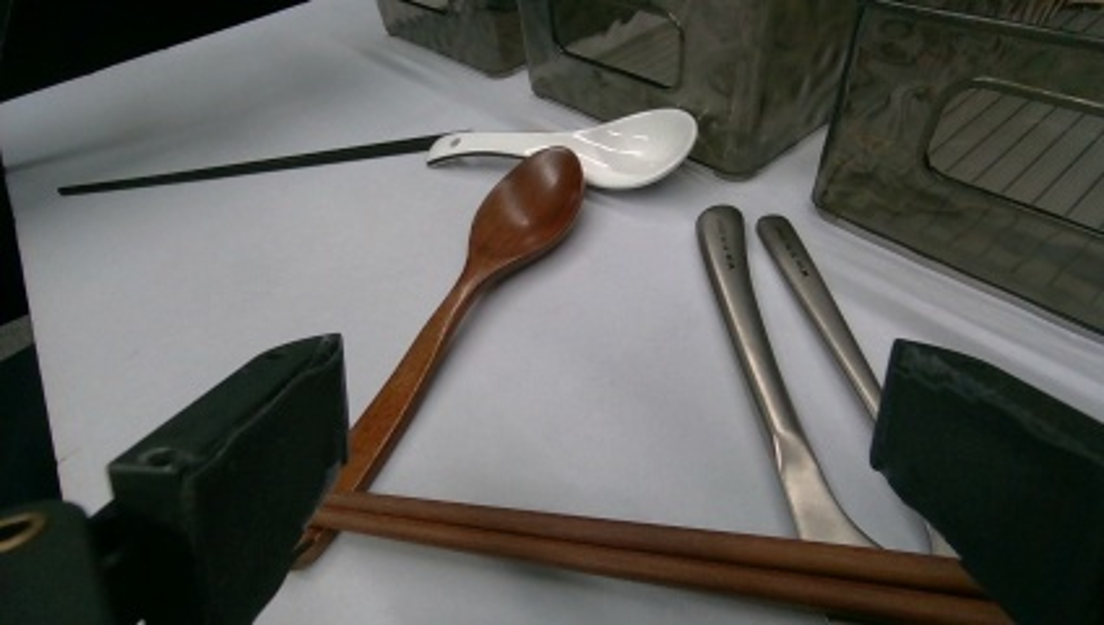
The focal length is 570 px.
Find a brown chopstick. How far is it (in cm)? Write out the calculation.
Location: (894, 587)
Opposite edges: (660, 580), (666, 526)
Apparent span = √((666 − 660)² + (580 − 526)²) = 54 px
True span ≈ 1.2 cm
Depth = focal length × true span / apparent span = 570 × 1.2 / 54 = 12.7 cm
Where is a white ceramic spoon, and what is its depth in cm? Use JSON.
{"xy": [631, 149], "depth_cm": 24.1}
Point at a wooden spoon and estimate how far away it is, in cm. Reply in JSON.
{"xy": [527, 214], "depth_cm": 21.8}
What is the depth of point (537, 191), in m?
0.224
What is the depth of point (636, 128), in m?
0.242
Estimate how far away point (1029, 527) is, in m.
0.068
